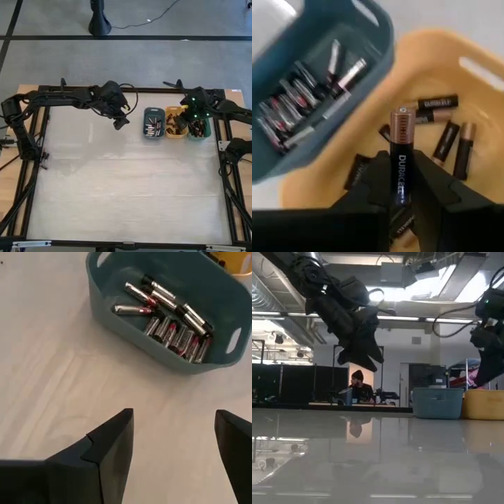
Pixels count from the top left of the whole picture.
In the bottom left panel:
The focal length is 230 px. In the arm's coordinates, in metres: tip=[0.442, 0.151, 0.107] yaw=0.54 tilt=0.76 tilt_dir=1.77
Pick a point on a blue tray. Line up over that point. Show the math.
Blue tray: at (132, 330)
Where the gripper would land: (123, 441)
Error right in the image ~ -0.003 m
Error up in the image ~ 0.090 m
Image right, in the arm's axes = (cos(yaw), sin(yaw)) = (cos(0.54), sin(0.54)) = (0.858, 0.514)
Image up, in the arm's axes = (-sin(yaw), cos(yaw)) = (-0.514, 0.858)
Move = error right * image right + error up * image up = -0.003 * (0.858, 0.514) + 0.090 * (-0.514, 0.858) = (-0.049, 0.076) m
New position = tip + move = (0.442, 0.151) + (-0.049, 0.076) = (0.393, 0.227) m
Length of the move = sqrt((-0.049)**2 + 0.076**2) = 0.090 m
Lined up to begin with (within 0.02 m)? 0.090 >= 0.02, so no
